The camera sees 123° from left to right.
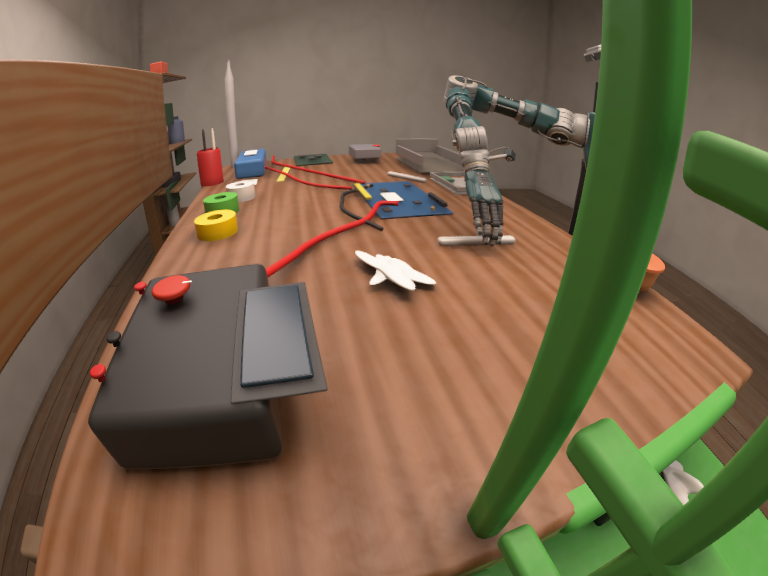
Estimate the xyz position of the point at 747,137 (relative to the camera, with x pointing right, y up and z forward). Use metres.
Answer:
(2.795, 1.157, 1.530)

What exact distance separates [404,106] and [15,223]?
3623 millimetres

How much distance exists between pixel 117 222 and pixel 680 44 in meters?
1.317

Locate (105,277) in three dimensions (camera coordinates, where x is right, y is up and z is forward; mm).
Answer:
(-1978, 75, 1998)

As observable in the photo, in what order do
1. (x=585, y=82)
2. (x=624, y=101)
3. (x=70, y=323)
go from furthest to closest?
(x=585, y=82) > (x=70, y=323) > (x=624, y=101)

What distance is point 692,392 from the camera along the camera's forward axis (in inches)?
15.38

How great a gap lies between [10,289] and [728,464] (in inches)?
35.55

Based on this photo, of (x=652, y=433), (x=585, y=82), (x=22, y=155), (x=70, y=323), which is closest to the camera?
(x=652, y=433)

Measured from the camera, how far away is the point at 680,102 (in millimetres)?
86

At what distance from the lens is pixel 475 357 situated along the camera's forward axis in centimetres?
48.4

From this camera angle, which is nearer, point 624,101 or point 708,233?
point 624,101

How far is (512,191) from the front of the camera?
4187mm

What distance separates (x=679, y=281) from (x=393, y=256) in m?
2.893

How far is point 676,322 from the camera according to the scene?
550 millimetres

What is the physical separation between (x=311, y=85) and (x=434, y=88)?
130.9 cm

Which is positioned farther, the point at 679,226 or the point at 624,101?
the point at 679,226

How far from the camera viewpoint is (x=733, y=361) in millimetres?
435

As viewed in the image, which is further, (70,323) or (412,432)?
(70,323)

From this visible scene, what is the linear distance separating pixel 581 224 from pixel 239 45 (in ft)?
12.131

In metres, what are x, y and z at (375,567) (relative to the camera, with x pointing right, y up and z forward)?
(-0.007, -0.240, 0.241)

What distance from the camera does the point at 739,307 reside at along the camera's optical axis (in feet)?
6.111

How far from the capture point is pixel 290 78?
117.22 inches

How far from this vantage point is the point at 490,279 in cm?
67.9
